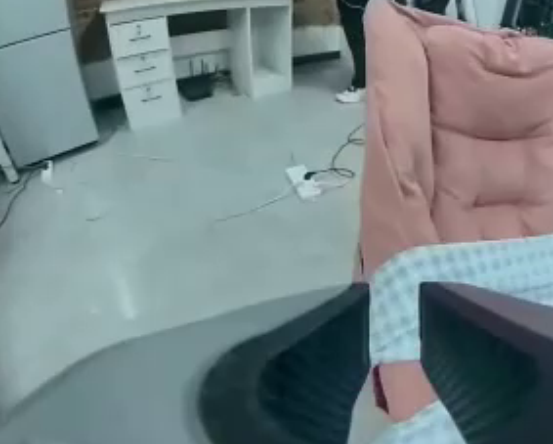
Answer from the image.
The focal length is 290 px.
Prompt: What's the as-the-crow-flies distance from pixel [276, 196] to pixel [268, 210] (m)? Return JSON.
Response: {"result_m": 0.089}

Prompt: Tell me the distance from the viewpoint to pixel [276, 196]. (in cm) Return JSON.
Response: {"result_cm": 137.9}

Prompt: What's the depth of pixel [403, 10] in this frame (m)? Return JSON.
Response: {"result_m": 0.399}

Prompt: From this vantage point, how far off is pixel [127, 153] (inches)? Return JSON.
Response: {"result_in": 66.7}

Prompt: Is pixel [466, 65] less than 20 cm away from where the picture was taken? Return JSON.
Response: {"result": false}

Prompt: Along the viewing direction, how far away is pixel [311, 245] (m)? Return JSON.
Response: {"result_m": 1.175}

